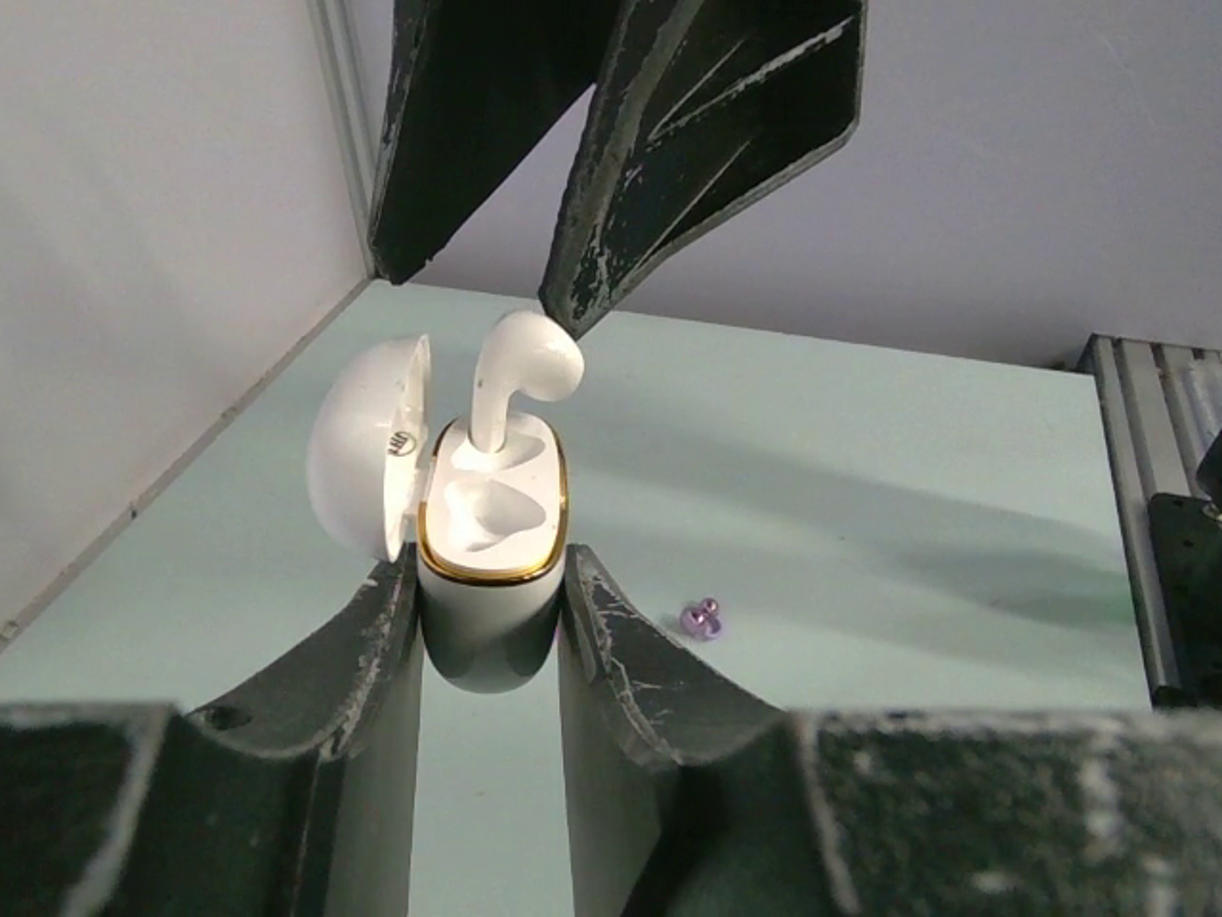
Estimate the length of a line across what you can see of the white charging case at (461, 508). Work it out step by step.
Physical span ~ 5.3 cm
Opposite edges: (348, 366), (554, 624)
Apparent span = sqrt((554 - 348)**2 + (624 - 366)**2) = 330 px
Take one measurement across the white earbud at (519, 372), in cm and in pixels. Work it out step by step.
Physical span ~ 2.2 cm
Opposite edges: (470, 422), (563, 329)
Apparent span = sqrt((563 - 470)**2 + (422 - 329)**2) = 132 px
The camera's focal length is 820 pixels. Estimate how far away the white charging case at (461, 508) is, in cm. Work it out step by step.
Distance = focal length * physical span / apparent span = 820 * 5.3 / 330 = 13.2 cm
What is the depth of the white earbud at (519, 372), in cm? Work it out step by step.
Distance = focal length * physical span / apparent span = 820 * 2.2 / 132 = 13.7 cm
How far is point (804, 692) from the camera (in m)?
0.493
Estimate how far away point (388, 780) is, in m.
0.087
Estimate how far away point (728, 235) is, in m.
0.794
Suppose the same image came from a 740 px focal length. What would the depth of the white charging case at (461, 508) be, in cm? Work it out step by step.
Distance = focal length * physical span / apparent span = 740 * 5.3 / 330 = 11.9 cm
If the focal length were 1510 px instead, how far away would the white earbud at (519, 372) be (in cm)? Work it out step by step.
Distance = focal length * physical span / apparent span = 1510 * 2.2 / 132 = 25.2 cm
